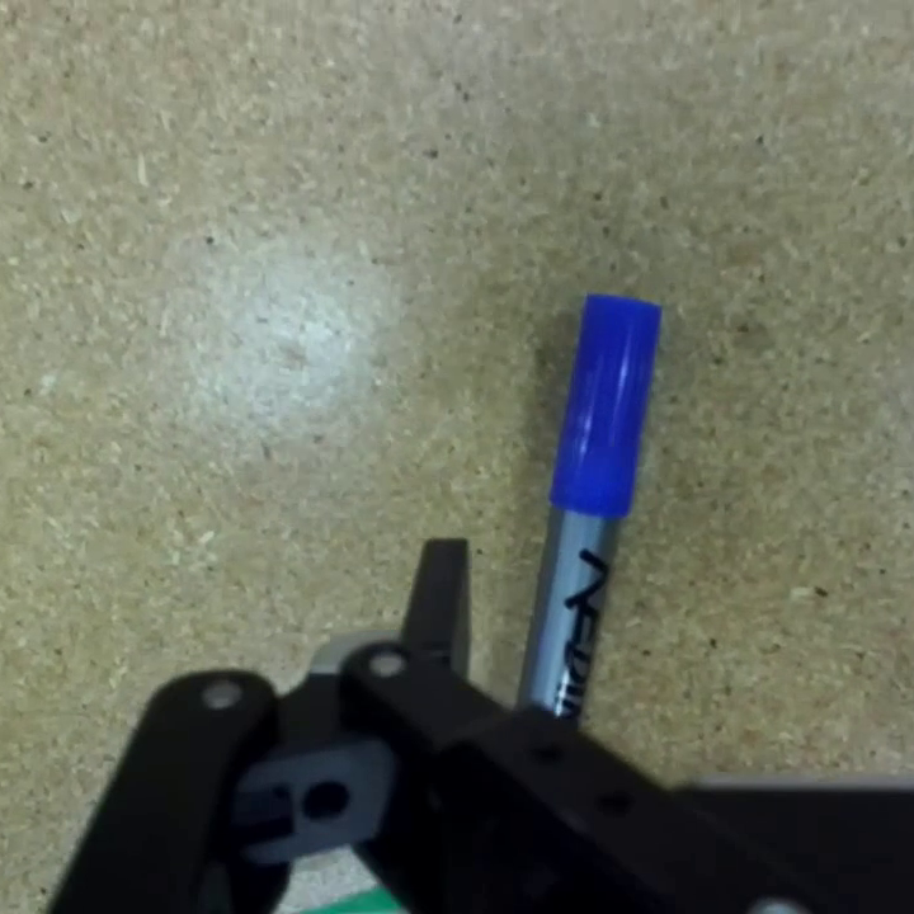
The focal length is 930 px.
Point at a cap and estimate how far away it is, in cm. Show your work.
Pixel: (596, 467)
Edges: (588, 513), (625, 299)
Span in pixels = sqrt((625 - 588)**2 + (513 - 299)**2) = 217 px
Actual span ~ 4.6 cm
Depth = focal length * actual span / span in pixels = 930 * 4.6 / 217 = 19.7 cm
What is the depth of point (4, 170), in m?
0.203
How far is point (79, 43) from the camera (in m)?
0.201
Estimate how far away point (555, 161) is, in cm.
20.8
